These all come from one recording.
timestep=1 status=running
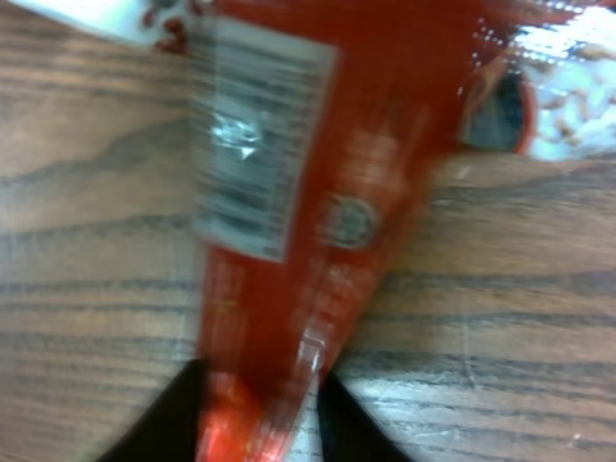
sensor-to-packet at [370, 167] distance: 8 centimetres
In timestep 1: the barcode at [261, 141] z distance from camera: 8 centimetres
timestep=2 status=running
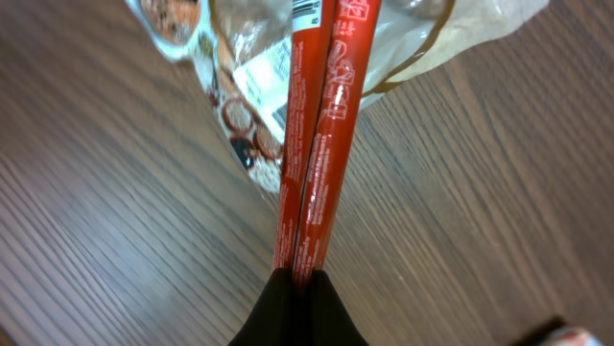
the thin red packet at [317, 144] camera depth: 8 centimetres
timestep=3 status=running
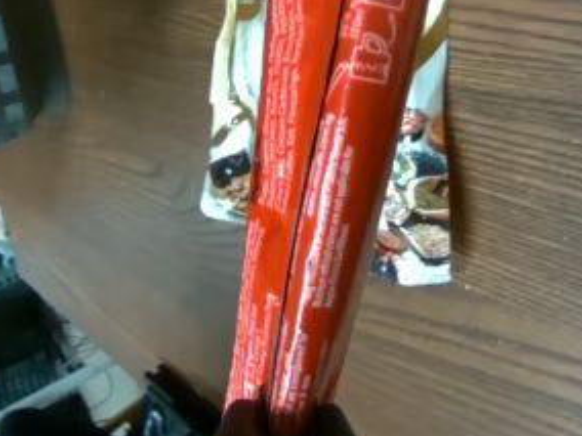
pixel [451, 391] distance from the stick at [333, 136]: 26 centimetres
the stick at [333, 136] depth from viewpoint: 8 centimetres
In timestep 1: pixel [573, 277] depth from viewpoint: 9 centimetres
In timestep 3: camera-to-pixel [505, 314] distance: 27 centimetres
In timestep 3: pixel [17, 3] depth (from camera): 49 centimetres
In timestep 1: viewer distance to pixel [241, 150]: 8 centimetres
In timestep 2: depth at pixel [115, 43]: 20 centimetres
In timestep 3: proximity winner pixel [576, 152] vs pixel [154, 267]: pixel [576, 152]
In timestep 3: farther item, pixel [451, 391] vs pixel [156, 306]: pixel [156, 306]
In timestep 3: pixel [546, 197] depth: 24 centimetres
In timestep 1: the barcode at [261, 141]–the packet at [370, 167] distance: 2 centimetres
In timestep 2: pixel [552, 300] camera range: 22 centimetres
